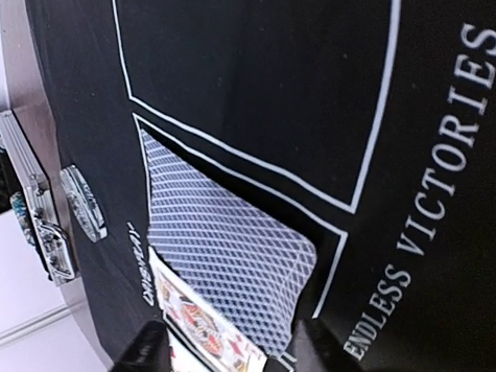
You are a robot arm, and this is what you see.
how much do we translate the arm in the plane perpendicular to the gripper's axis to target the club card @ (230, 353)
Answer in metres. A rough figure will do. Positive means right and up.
(0.00, -0.06)
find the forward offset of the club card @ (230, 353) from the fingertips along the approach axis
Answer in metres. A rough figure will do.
0.04
